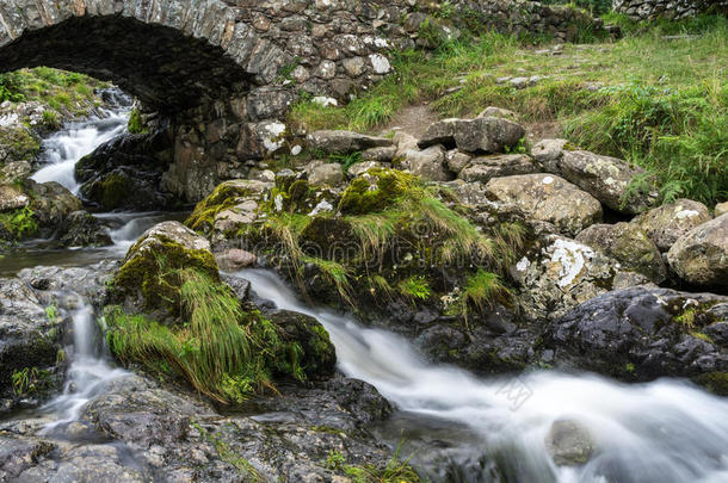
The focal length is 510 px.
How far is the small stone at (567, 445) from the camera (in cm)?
284.8
